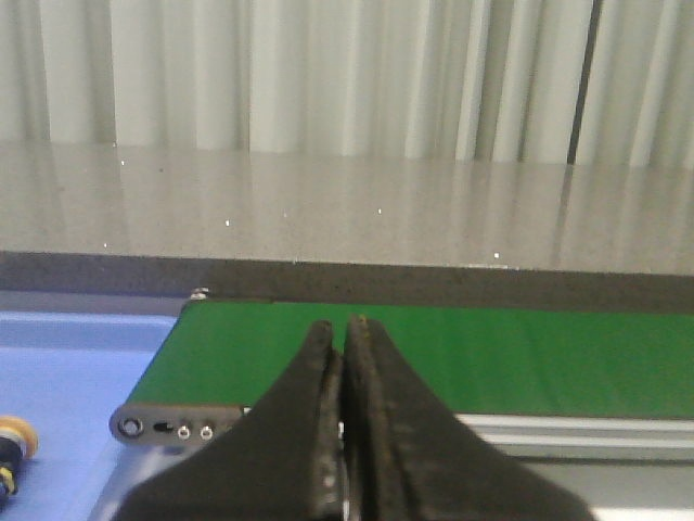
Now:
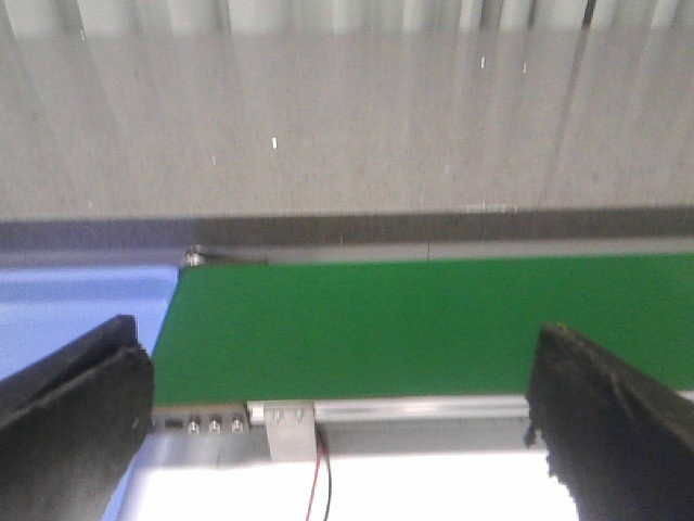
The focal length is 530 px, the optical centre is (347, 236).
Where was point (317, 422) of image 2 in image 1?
hidden
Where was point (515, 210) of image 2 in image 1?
[517, 269]
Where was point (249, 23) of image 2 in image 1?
[267, 144]
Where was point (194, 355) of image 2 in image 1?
[192, 367]
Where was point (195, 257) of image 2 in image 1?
[201, 295]
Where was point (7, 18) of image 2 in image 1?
[47, 126]
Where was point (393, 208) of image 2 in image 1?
[398, 262]
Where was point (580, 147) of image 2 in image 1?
[575, 232]
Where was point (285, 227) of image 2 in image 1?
[292, 275]
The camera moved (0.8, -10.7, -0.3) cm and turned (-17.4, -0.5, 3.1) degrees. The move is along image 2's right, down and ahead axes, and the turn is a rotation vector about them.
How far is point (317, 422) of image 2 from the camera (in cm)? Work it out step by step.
Same point in image 1: hidden, so can't triangulate
Depth by eye ≈ 37.1 cm
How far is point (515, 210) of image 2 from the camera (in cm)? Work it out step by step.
Same point in image 1: (517, 269)
Lens distortion: small
With the camera's turn undone = (517, 269) rotated by (17.4, 0.5, -3.1) degrees = (525, 96)
Shift in y = 96 - 210 = -114 px
Pixels from centre = 96 - 236 = -140 px
Depth = (focal length × move down - pixels from centre × move ahead) / shift = (530 × (-10.7) - (-140) × (-0.3)) / (-114) = (-5671 - 42) / (-114) = -5713 / (-114) = 50.1 cm
